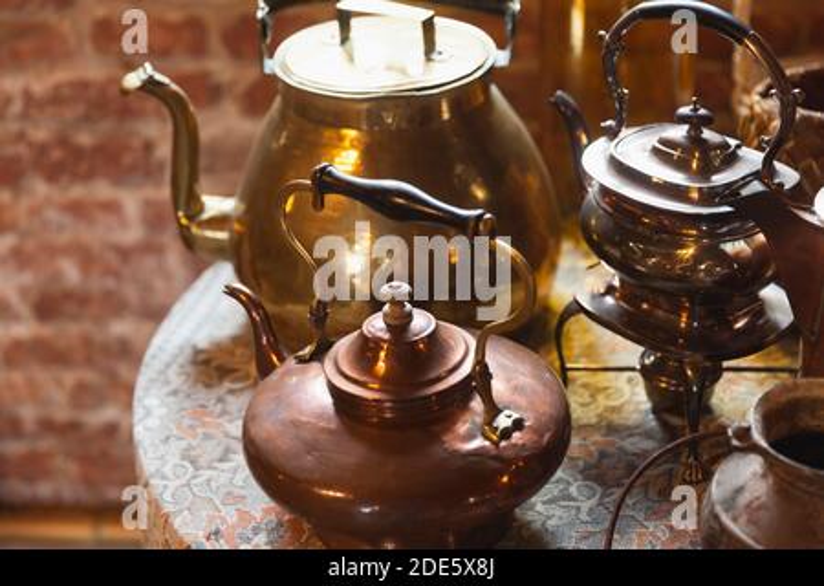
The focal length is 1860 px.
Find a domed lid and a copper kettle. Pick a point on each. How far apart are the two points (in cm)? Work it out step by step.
Domed lid: pixel (685, 156), depth ≈ 134.8 cm
Copper kettle: pixel (405, 409), depth ≈ 127.3 cm
Offset in the image plane ≈ 27.0 cm
Depth offset = 134.8 - 127.3 = 7.5 cm
Total distance = sqrt(offset in the image plane^2 + depth offset^2) = sqrt(27.0^2 + 7.5^2) = 28.0 cm
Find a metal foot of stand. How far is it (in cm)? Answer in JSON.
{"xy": [680, 378], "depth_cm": 143.2}
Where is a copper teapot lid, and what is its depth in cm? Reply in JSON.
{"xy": [400, 363], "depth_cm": 128.8}
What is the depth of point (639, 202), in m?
1.331
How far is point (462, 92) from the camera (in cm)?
146.3
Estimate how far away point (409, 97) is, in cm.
143.7
